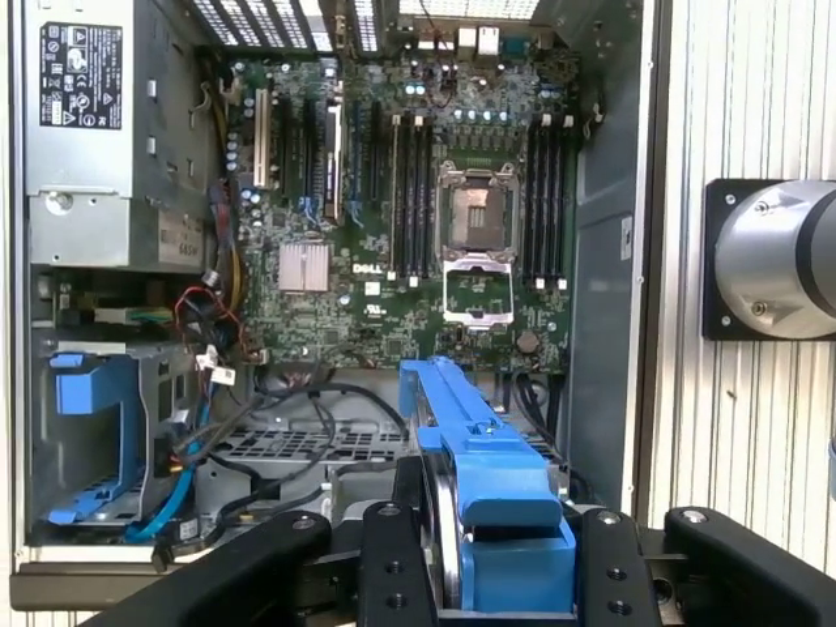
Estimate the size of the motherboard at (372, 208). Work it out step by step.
True size ≈ 31.1 cm
Opposite edges: (238, 207), (571, 211)
Size in pixels = √((571 - 238)² + (211 - 207)²) = 333 px
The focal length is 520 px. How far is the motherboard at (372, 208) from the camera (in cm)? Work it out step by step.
Depth = focal length · true size / size in pixels = 520 · 31.1 / 333 = 48.6 cm
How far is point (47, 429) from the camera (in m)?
0.36
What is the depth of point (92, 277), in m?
0.38
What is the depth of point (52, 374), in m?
0.35
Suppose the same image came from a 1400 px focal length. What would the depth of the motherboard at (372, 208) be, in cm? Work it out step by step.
Depth = focal length · true size / size in pixels = 1400 · 31.1 / 333 = 130.8 cm
